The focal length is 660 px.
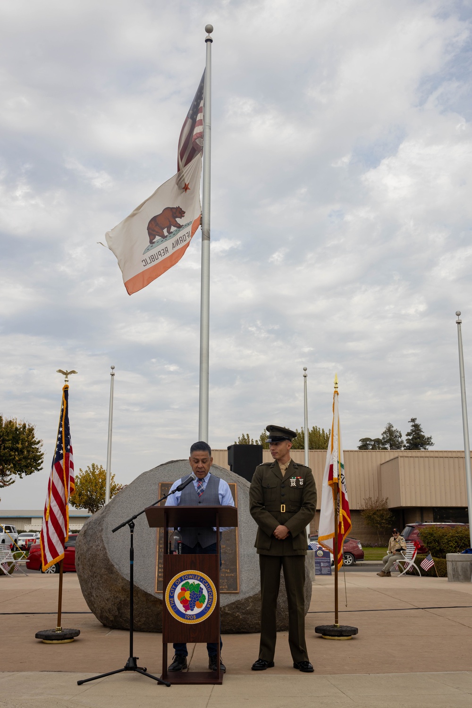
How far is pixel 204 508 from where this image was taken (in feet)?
16.5

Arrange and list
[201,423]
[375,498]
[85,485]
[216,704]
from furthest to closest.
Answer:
1. [85,485]
2. [375,498]
3. [201,423]
4. [216,704]

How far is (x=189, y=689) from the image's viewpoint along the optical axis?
4785mm

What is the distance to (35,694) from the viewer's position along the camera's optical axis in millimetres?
4559

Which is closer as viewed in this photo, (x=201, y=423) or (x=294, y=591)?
(x=294, y=591)

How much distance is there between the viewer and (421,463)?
3675 centimetres

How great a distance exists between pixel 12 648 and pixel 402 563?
14414 millimetres

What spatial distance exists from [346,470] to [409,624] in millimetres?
32312

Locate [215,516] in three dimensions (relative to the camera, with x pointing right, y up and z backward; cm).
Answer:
(-17, -131, -531)

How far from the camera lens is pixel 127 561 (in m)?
7.39

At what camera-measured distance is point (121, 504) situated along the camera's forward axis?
775cm

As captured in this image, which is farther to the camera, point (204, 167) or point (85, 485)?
point (85, 485)

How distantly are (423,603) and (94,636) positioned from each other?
580 cm

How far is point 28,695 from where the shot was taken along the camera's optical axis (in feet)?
14.8

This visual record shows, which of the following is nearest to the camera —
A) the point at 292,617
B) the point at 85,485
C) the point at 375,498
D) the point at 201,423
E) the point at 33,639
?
the point at 292,617

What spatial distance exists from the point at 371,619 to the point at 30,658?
471 cm

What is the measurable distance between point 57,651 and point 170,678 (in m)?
1.92

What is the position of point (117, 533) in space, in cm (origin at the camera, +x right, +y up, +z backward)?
(-137, -207, -759)

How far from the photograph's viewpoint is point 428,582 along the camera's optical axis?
51.2 feet

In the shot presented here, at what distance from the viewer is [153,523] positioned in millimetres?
5461

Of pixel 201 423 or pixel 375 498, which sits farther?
pixel 375 498

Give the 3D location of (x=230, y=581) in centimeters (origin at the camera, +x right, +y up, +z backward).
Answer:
(-6, -253, -731)

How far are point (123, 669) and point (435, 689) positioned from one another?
236 centimetres
